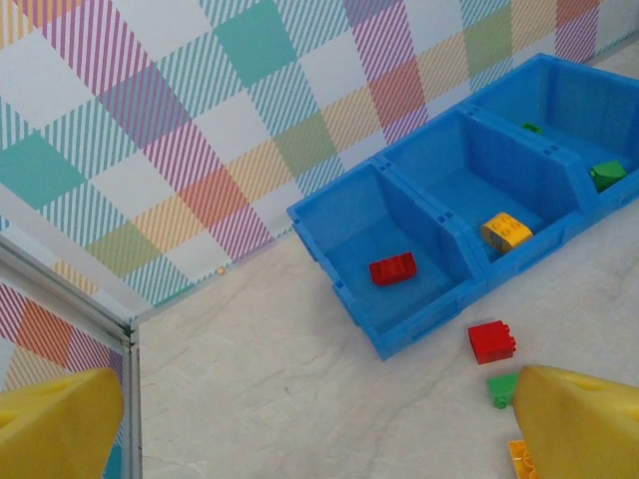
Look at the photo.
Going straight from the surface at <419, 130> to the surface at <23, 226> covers 599 mm.
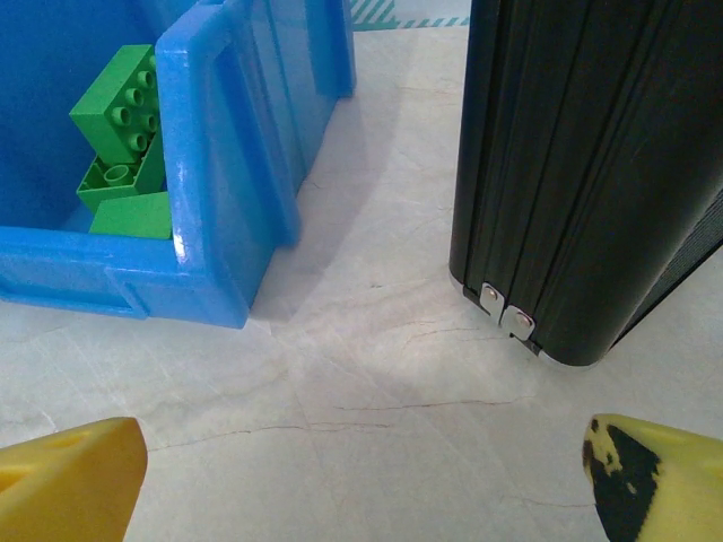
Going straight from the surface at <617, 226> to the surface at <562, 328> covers 46 mm.
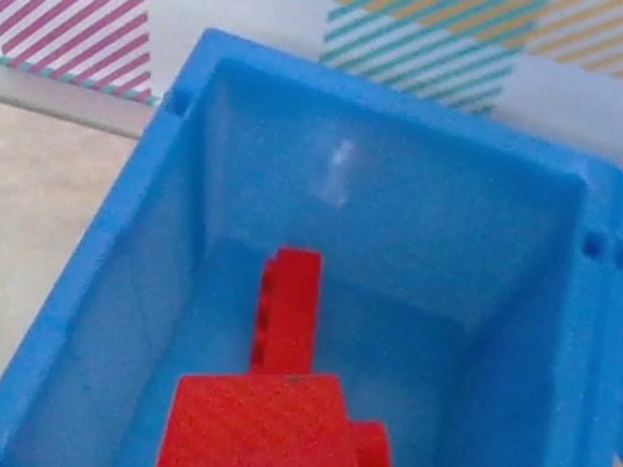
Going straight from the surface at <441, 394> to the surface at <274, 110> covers 144 mm.
